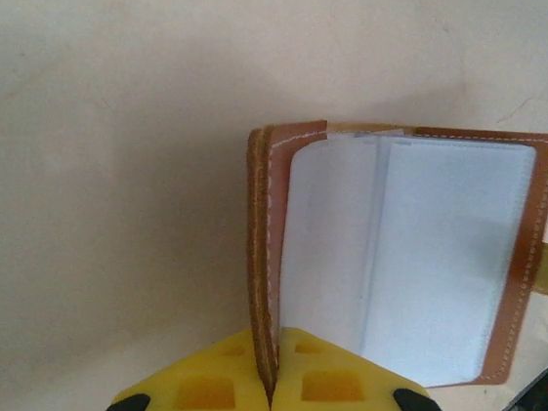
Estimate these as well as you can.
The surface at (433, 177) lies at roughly 133mm from the camera.
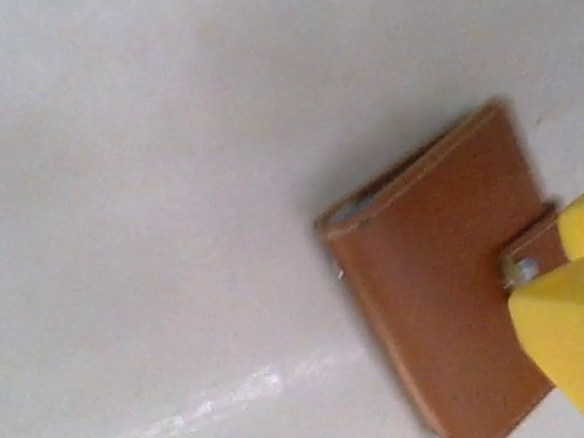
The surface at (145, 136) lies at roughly 164mm from the camera.
